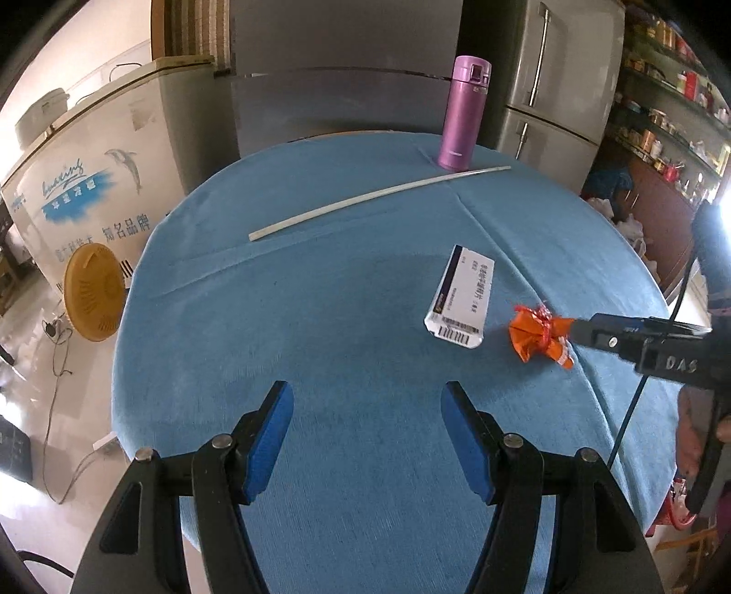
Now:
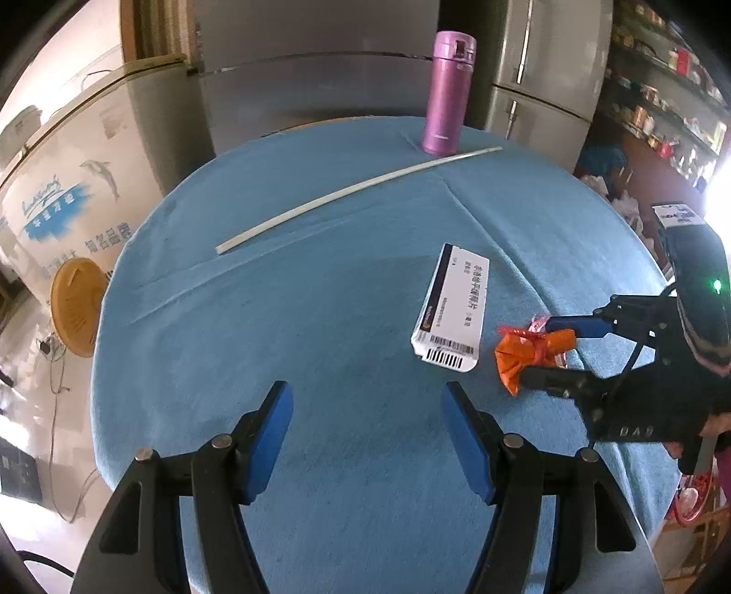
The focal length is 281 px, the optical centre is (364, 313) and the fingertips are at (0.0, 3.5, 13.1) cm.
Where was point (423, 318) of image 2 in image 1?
[435, 302]
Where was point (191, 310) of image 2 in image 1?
[222, 286]
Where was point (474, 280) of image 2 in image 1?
[481, 276]
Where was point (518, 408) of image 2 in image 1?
[519, 387]
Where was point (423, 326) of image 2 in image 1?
[435, 309]
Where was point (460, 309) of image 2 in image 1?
[467, 298]
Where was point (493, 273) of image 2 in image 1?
[497, 271]
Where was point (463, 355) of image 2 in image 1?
[469, 333]
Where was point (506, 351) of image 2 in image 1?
[518, 326]
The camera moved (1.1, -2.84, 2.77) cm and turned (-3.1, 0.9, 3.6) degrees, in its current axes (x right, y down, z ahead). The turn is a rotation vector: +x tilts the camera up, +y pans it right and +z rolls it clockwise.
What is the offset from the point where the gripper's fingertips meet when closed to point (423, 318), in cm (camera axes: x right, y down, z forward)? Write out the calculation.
In image 1: (435, 302)
Lens distortion: small
Without the rotation = (435, 302) rotated by (3.1, -0.9, -3.6) degrees = (429, 282)
Parallax in y = 282 - 318 = -36 px
Pixels from centre = 282 - 313 = -31 px
Depth = (focal length * move down - pixels from centre * move ahead) / parallax = (281 * (-2.84) - (-31) * 2.77) / (-36) = (-798.04 - (-85.87)) / (-36) = -712.17 / (-36) = 19.8 cm
Right of the camera = (x - centre x) * depth / focal length = (423 - 364) * 19.8 / 281 = 4.2 cm
Down from the camera = (y - centre y) * depth / focal length = (318 - 313) * 19.8 / 281 = 0.4 cm
From the fingertips = (right, down, depth) - fingertips = (4.2, 0.4, 19.8) - (0.0, 3.5, 13.1) = (4.2, -3.1, 6.7) cm
Would closing now pinch that exact spot? no
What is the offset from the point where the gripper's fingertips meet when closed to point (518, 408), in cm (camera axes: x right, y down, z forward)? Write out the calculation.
In image 1: (519, 387)
Lens distortion: too large to triangulate
Depth by eye ≈ 17.2 cm
Right of the camera ≈ 11.0 cm
Down from the camera ≈ 6.9 cm
From the fingertips = (right, down, depth) - fingertips = (11.0, 6.9, 17.2) - (0.0, 3.5, 13.1) = (11.0, 3.4, 4.1) cm
Would closing now pinch that exact spot? no
